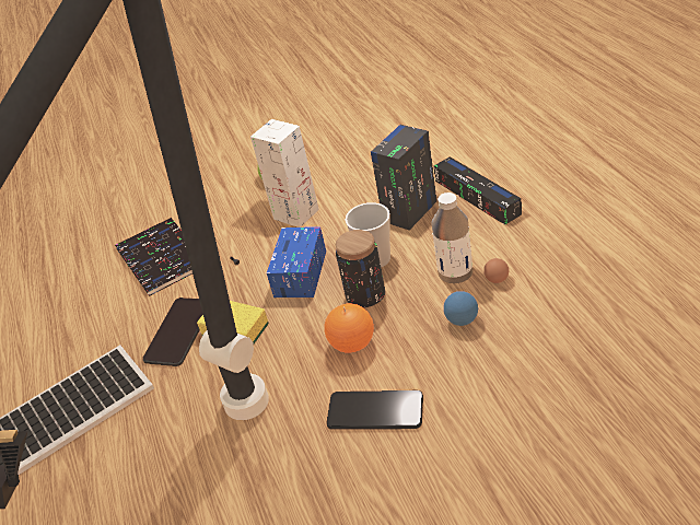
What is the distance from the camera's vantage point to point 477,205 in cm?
161.0

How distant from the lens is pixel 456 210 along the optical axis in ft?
4.560

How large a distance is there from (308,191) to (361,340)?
16.47 inches

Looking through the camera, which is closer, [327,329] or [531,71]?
[327,329]

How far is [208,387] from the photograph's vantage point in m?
1.375

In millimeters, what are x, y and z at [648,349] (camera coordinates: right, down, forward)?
(454, 133, 1288)

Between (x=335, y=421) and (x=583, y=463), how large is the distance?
0.362 m

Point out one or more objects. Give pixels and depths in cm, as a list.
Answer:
- phone [375, 409]: 127.4 cm
- keyboard [69, 409]: 136.5 cm
- ball [461, 308]: 135.0 cm

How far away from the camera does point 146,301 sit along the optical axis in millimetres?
1568

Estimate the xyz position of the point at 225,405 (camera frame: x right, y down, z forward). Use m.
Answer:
(-0.194, 0.223, 1.297)

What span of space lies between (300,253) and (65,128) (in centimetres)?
97.5

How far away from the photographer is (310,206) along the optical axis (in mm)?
1667

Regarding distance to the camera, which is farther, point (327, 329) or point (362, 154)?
point (362, 154)

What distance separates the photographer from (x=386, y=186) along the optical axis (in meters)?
1.557

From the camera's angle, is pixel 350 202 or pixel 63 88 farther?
pixel 63 88

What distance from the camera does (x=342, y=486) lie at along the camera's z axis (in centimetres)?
118.9

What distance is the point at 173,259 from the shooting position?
1.633 meters

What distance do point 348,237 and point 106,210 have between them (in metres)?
0.682
